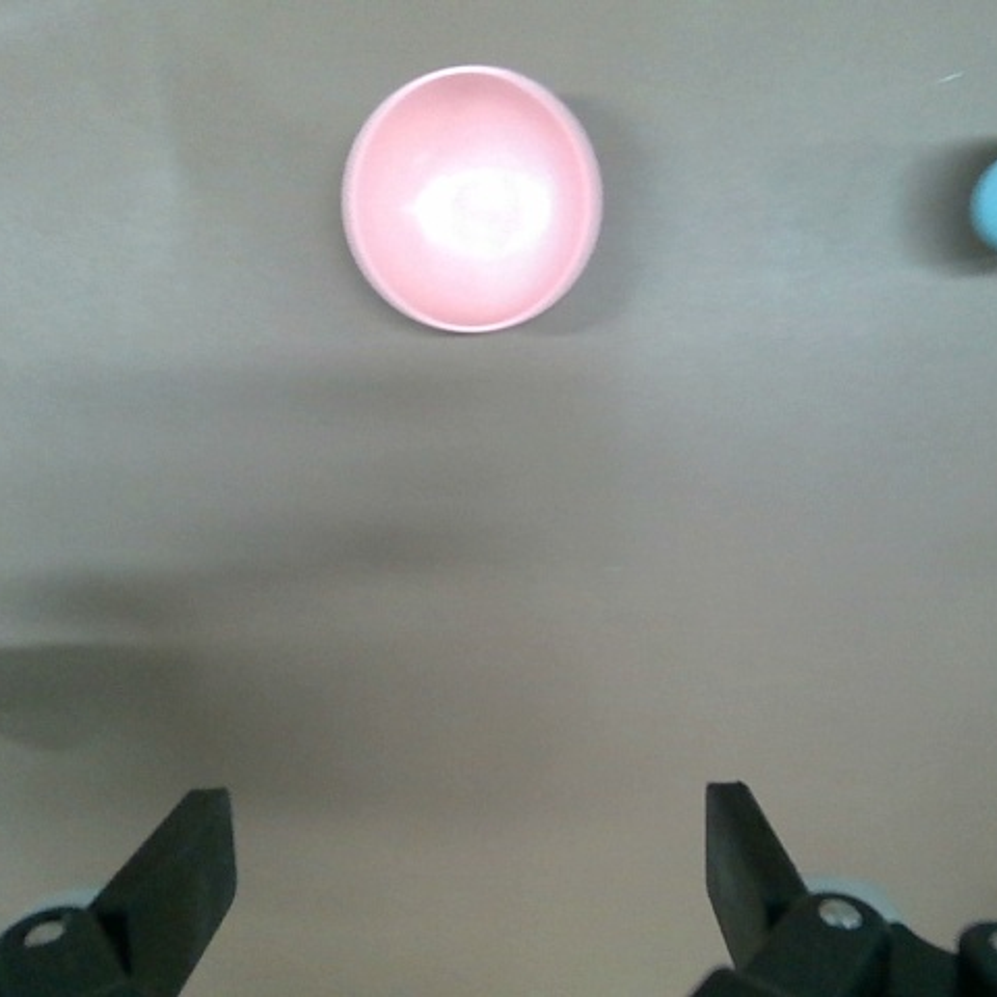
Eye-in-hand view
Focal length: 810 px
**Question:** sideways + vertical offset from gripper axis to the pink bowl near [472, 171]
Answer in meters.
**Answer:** 0.017 meters left / 0.214 meters up.

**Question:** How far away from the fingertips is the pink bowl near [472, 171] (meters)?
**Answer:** Roughly 0.388 meters.

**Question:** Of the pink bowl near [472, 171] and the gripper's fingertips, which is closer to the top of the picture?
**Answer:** The pink bowl near [472, 171].

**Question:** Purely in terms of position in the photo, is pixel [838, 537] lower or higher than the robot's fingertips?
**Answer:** Higher.

